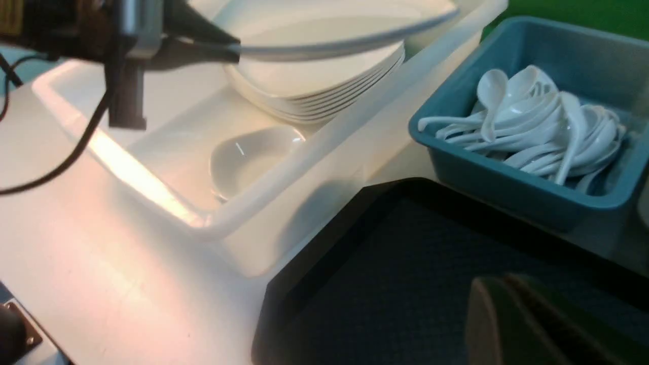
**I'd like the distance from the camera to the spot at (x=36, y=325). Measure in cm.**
Roughly 52 cm

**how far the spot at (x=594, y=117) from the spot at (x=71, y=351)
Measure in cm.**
Roughly 64 cm

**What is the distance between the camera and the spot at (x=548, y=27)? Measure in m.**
Roughly 0.65 m

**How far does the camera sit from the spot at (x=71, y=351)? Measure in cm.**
Roughly 49 cm

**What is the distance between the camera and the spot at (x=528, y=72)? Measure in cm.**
Roughly 60 cm

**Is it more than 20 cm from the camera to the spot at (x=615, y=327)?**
Yes

